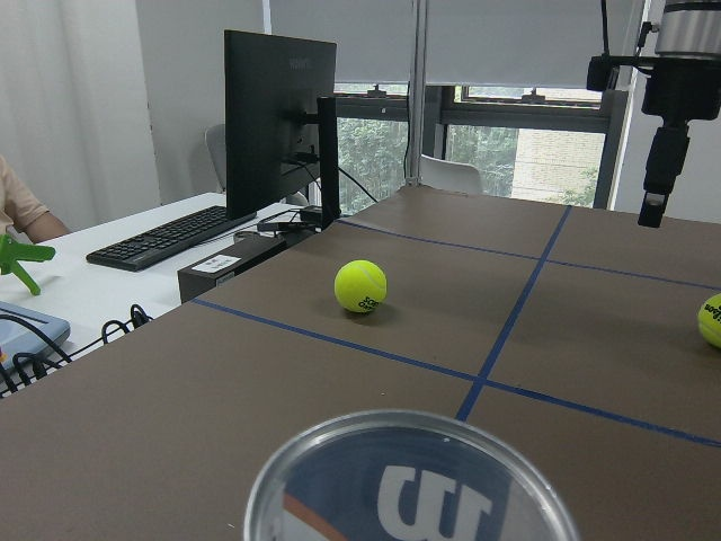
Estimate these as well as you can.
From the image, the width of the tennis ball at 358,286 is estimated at 2.6in.
